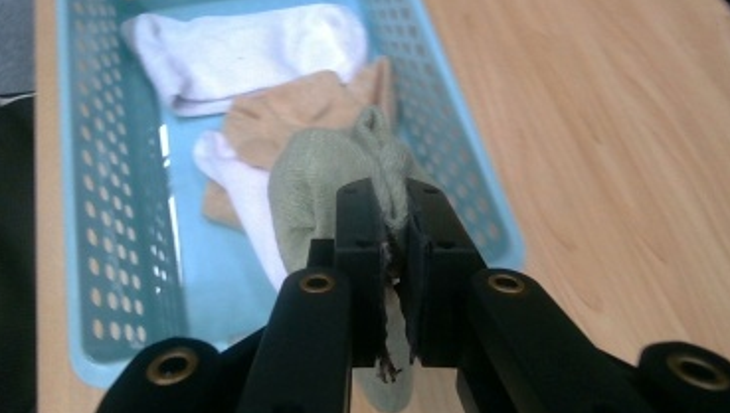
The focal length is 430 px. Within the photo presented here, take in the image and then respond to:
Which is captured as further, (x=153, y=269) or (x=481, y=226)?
(x=153, y=269)

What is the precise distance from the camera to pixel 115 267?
221mm

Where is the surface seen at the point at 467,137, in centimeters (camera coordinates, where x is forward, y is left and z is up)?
(23.5, -5.5, 3.7)

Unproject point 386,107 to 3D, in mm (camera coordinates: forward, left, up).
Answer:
(298, -15, 68)

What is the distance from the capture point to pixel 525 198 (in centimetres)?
31.7

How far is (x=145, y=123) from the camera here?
0.983 feet

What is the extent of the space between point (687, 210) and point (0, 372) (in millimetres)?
486

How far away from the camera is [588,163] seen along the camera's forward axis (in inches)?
13.17

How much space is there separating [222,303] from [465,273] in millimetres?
220

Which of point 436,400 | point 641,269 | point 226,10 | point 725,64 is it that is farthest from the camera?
point 725,64

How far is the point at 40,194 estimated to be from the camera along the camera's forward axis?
0.901ft

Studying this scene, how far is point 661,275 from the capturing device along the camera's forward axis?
12.21 inches

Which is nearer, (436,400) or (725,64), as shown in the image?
(436,400)

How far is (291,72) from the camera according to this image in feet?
1.05

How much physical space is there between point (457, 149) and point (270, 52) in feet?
0.56

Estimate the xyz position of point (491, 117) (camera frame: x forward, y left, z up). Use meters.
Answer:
(0.338, -0.098, 0.069)

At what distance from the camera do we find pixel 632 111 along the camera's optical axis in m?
0.36

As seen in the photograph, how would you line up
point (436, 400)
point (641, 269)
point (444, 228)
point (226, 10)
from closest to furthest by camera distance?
point (444, 228) → point (436, 400) → point (641, 269) → point (226, 10)

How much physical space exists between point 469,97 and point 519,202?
92 mm

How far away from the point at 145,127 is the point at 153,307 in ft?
0.42

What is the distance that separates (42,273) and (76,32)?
5.90 inches

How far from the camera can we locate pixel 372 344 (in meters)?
0.08
